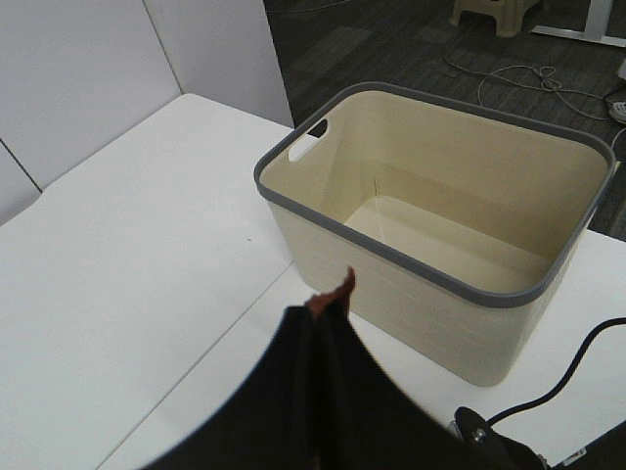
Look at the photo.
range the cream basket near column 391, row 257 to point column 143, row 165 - 72.1 cm
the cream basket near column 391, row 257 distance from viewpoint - 47.4 cm
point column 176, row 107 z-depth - 118.0 cm
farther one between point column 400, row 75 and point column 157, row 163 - point column 400, row 75
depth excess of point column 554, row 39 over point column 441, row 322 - 188.4 cm
